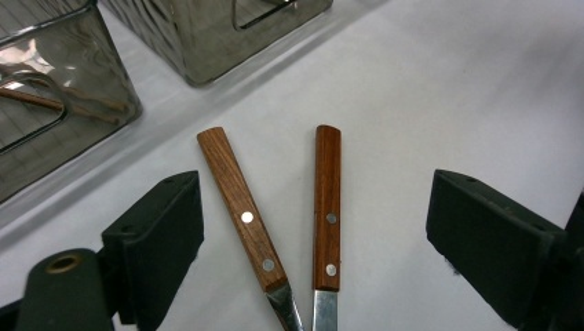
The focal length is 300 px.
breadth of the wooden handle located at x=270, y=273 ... 1.3 cm
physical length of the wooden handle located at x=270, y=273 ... 9.8 cm
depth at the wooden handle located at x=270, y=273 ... 14.5 cm
